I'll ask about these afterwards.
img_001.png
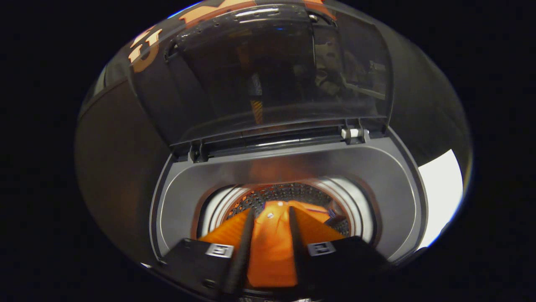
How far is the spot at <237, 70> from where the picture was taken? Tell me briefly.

About 0.138 metres from the camera.

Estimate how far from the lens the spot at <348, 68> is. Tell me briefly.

The depth is 0.127 metres.

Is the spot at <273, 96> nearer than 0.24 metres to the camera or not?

yes

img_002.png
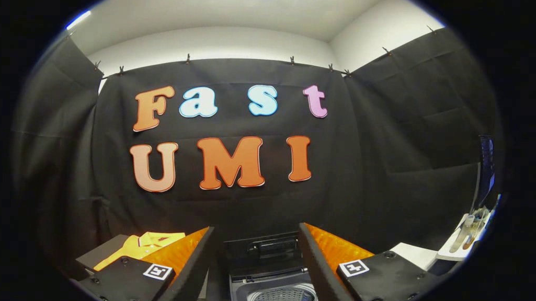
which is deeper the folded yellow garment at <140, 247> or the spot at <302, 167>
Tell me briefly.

It would be the spot at <302, 167>.

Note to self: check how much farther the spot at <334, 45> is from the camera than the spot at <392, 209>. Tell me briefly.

Approximately 0.888 metres.

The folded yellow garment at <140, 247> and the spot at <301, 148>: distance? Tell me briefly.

My estimate is 1.066 metres.

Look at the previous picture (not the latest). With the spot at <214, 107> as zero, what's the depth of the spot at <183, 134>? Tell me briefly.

Estimated 0.028 metres.

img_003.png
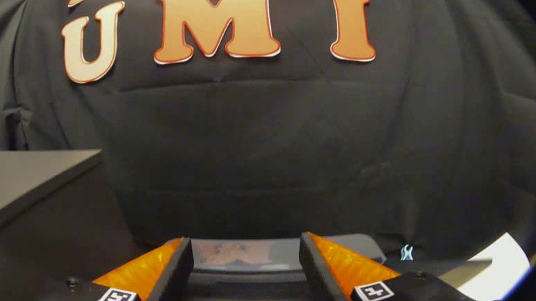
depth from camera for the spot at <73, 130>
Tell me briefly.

Estimated at 0.607 metres.

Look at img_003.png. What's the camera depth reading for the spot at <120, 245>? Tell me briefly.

0.251 metres or so.

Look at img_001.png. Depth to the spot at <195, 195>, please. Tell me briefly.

The depth is 0.207 metres.

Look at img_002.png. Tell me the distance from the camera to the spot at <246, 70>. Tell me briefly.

That's 1.126 metres.

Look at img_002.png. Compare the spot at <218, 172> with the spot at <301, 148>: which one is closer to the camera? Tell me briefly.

It's the spot at <218, 172>.

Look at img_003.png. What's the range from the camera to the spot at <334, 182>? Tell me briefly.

Around 0.755 metres.

